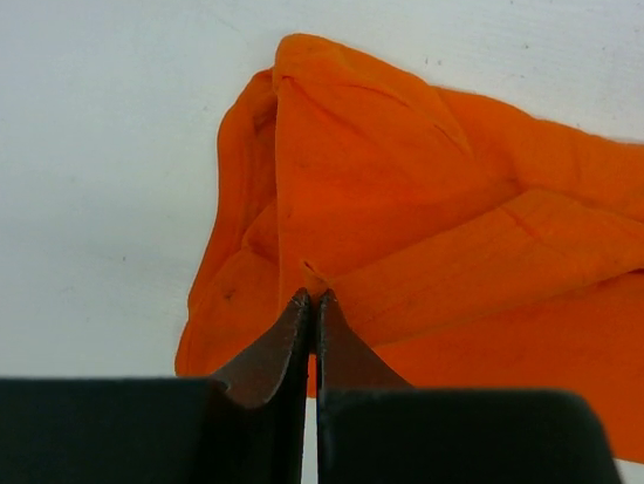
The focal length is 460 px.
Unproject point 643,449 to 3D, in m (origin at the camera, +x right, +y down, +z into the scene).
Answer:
(0.200, 0.129, 0.273)

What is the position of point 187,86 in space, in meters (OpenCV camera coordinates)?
(-0.084, -0.098, 0.289)

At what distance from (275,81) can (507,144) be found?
14.1cm

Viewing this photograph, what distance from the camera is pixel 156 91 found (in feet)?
0.956

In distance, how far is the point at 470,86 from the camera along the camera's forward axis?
0.274 meters

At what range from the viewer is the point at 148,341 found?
30.1cm

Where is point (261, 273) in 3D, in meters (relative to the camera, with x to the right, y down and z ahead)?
(-0.035, 0.019, 0.270)

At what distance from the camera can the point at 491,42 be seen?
10.69 inches

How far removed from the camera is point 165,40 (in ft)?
0.950

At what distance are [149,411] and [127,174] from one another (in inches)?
11.43

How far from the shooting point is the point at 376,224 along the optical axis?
0.896ft

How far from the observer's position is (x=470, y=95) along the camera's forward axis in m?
0.271

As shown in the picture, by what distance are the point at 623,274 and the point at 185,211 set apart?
27.3cm

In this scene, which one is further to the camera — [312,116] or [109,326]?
[109,326]

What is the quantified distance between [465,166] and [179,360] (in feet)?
0.682

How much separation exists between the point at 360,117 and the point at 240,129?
70 millimetres

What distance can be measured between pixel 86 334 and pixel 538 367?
0.294 m

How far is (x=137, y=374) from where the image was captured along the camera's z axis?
0.303 metres

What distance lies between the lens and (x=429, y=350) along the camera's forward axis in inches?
11.27

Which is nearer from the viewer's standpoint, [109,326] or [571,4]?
[571,4]

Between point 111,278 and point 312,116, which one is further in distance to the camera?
point 111,278
